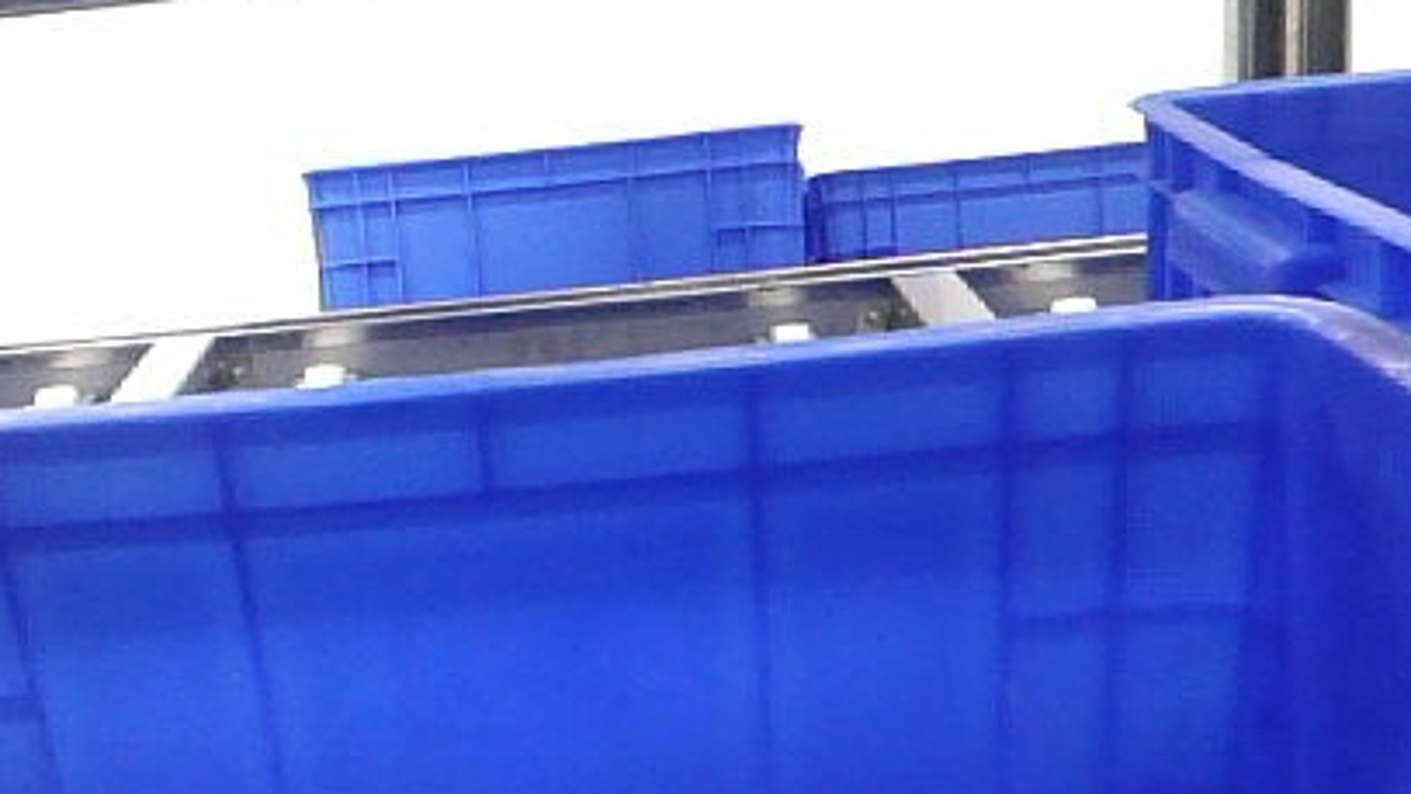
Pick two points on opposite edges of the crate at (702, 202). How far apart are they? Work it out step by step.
Physical size ≈ 41.9 cm
Opposite edges: (318, 243), (801, 193)
Size in pixels = √((801 - 318)² + (243 - 193)²) = 486 px
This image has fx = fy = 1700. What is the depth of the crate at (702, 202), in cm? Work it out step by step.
Distance from the camera = focal length · physical size / size in pixels = 1700 · 41.9 / 486 = 146.6 cm
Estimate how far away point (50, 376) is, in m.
1.130
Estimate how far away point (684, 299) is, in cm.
111.5
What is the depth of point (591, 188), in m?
1.476
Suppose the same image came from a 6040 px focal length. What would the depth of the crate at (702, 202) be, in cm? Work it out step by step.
Distance from the camera = focal length · physical size / size in pixels = 6040 · 41.9 / 486 = 520.7 cm
